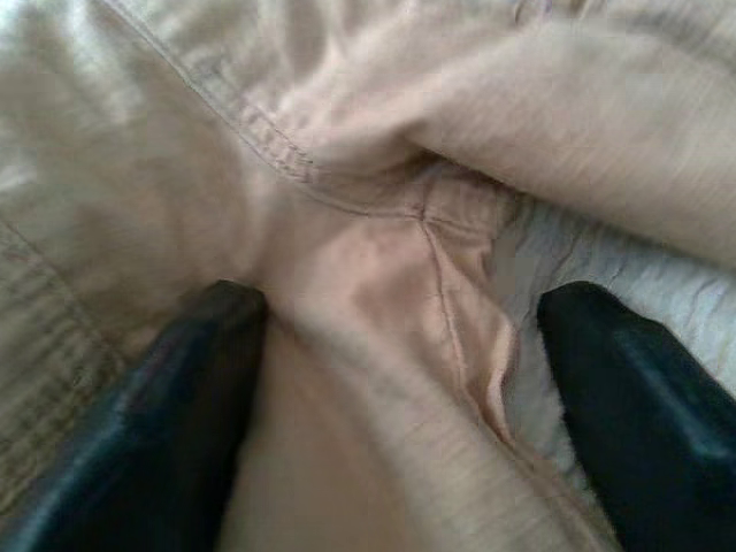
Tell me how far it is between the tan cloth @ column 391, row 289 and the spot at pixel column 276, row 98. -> About 4.8 cm.
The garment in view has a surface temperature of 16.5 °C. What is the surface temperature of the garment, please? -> 16.5 °C
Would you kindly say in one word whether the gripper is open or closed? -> Open
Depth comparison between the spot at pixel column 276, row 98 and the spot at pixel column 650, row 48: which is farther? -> The spot at pixel column 276, row 98.
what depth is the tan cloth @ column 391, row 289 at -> About 9.7 cm.
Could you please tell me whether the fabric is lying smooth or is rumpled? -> It is rumpled.
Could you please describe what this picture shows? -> A close-up shows a creased tan garment with stitched seams lying on a pale surface, with two dark gripper fingers reaching in from the bottom.
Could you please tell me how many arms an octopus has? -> Eight arms
